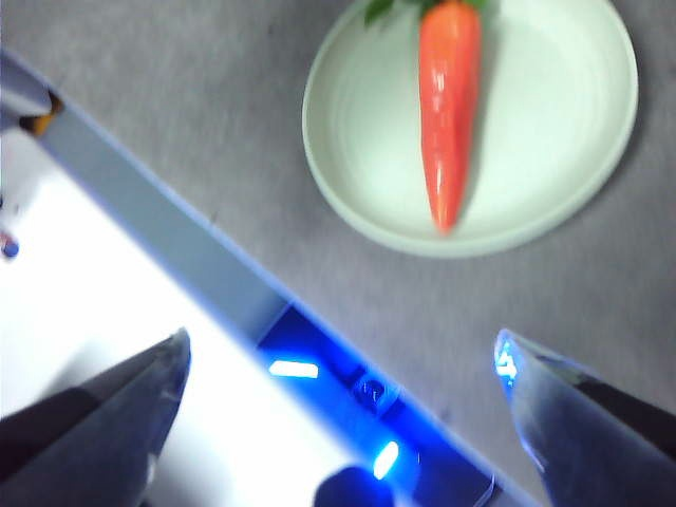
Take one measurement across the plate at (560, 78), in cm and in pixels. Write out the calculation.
Real span ≈ 19.3 cm
Edge pixels: (302, 128), (631, 128)
Apparent span = 631 - 302 = 329 px
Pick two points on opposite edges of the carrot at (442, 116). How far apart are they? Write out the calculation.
Real span ≈ 3.2 cm
Edge pixels: (420, 116), (473, 116)
Apparent span = 473 - 420 = 53 px
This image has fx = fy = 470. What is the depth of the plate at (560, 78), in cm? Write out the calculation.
Distance from the camera = focal length * real span / apparent span = 470 * 19.3 / 329 = 27.6 cm
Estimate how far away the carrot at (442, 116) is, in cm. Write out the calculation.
Distance from the camera = focal length * real span / apparent span = 470 * 3.2 / 53 = 28.4 cm
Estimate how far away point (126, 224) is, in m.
0.38
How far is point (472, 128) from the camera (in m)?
0.30
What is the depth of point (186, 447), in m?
0.06
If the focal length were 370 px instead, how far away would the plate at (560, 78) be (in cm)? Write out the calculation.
Distance from the camera = focal length * real span / apparent span = 370 * 19.3 / 329 = 21.7 cm
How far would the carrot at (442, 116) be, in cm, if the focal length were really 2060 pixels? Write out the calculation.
Distance from the camera = focal length * real span / apparent span = 2060 * 3.2 / 53 = 124.4 cm
